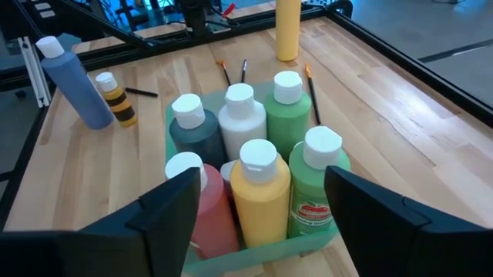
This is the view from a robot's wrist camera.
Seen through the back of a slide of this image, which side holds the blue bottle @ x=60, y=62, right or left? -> Right.
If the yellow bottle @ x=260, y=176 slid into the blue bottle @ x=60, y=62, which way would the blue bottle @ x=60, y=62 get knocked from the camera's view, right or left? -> Left.
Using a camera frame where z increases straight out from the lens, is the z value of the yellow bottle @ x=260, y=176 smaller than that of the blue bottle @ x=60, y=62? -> Yes.
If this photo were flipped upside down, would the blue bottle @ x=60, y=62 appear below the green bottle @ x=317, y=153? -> Yes.
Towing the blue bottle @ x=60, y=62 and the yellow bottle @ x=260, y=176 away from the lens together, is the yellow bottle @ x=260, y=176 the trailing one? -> Yes.
